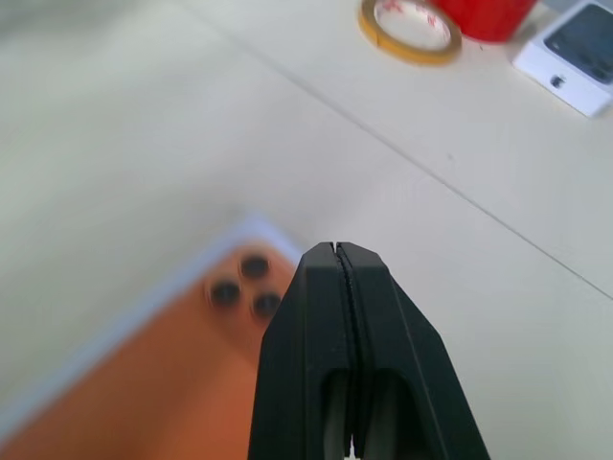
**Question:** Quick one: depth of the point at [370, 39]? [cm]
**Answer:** 36.3 centimetres.

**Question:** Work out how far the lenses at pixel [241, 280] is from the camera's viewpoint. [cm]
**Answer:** 20.5 centimetres.

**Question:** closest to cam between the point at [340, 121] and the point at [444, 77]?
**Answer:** The point at [340, 121].

